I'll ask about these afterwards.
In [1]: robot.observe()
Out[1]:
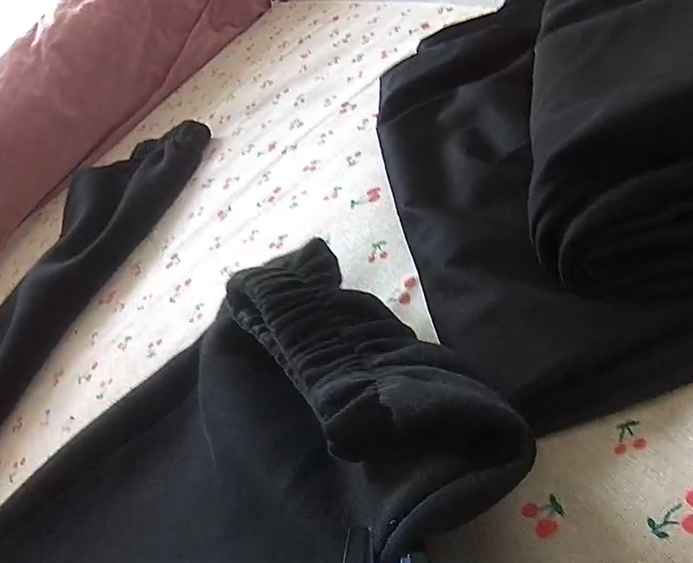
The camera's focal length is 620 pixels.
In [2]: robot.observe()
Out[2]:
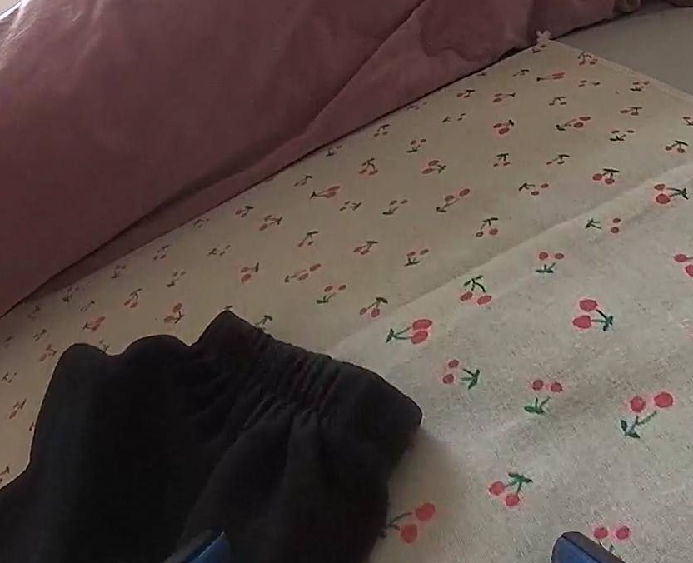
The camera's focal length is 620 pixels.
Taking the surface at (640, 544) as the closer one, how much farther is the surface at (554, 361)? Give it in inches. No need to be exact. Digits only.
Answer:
2
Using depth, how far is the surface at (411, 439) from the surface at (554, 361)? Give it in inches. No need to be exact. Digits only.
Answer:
2
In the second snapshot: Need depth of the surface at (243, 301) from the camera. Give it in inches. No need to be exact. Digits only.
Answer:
11
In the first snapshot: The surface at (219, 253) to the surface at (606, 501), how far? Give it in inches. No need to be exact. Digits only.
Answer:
9
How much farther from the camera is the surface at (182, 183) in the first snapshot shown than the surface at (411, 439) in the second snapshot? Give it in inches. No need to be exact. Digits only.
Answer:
10
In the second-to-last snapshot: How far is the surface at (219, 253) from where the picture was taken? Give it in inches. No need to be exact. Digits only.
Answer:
13
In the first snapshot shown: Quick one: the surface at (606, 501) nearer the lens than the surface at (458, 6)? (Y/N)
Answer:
Y
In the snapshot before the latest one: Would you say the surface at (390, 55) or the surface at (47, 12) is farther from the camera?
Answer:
surface at (47, 12)
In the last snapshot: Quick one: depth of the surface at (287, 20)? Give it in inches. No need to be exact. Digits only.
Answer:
14
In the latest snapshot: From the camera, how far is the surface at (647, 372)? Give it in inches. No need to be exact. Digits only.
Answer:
6
